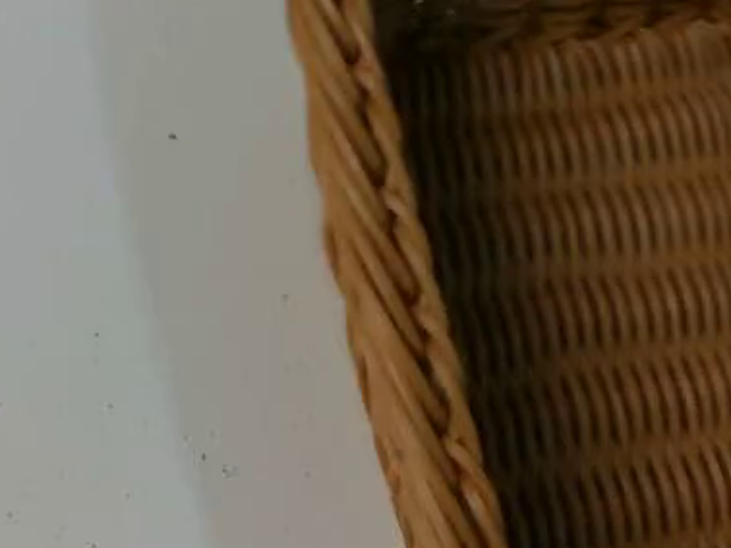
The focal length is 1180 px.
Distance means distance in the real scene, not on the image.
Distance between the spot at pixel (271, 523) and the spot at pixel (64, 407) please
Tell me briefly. The distance is about 2.1 in.
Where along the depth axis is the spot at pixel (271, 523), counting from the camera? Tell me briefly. I'd say 10.3 in.
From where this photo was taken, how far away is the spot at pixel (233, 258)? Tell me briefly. I'd say 10.9 in.
